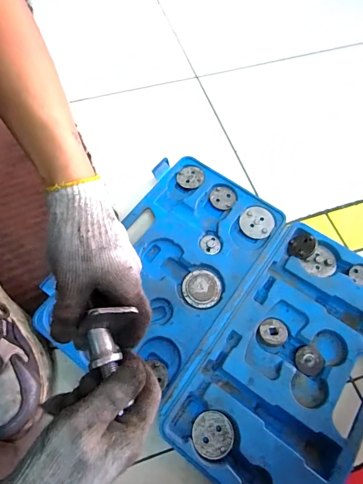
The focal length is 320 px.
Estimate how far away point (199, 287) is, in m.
0.431
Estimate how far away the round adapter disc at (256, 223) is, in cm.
48.8
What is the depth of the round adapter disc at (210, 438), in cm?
36.9
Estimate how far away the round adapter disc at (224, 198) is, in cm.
51.0
